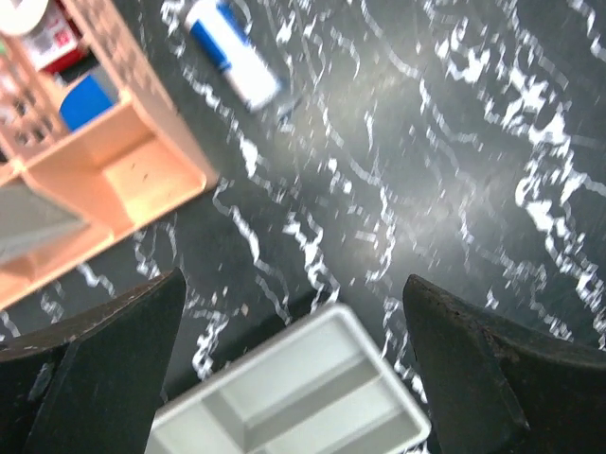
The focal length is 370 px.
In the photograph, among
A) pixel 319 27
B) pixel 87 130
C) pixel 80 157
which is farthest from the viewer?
pixel 319 27

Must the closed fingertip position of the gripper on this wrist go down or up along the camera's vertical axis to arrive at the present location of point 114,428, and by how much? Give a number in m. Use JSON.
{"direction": "down", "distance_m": 0.031}

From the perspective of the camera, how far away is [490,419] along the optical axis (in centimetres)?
8.0

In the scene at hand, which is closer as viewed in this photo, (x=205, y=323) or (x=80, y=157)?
(x=80, y=157)

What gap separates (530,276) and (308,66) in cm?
26.2

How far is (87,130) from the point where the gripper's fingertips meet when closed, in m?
0.161

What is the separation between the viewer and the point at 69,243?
282mm

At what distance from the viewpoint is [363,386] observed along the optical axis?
324 mm

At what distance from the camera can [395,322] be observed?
331 millimetres

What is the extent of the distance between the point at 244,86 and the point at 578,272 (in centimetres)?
32.3

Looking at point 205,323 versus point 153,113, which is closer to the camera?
point 153,113

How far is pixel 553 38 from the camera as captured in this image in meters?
0.288

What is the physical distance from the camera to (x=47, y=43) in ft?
0.890

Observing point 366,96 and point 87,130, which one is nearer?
point 87,130

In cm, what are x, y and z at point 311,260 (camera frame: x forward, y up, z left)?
(32.2, -2.7, -1.3)

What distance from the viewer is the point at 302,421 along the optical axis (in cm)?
33.6

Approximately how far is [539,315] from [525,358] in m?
0.320

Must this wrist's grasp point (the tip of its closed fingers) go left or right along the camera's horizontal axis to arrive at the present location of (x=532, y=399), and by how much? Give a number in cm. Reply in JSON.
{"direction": "right", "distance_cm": 4.4}

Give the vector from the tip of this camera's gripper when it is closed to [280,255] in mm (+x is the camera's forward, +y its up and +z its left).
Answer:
(172, -4, 11)

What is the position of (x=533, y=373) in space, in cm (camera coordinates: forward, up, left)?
(6.5, -2.5, -4.2)

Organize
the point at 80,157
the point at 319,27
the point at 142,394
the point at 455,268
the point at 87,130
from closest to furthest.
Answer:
the point at 142,394, the point at 87,130, the point at 80,157, the point at 319,27, the point at 455,268

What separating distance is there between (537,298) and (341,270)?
0.580 ft

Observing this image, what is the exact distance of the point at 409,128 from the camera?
0.301 meters

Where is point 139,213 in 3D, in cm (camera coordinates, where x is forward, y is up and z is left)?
(31.3, 1.4, 13.2)

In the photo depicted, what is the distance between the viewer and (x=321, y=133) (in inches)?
11.91

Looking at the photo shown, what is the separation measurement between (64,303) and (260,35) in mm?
286

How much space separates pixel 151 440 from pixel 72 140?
11.33 inches
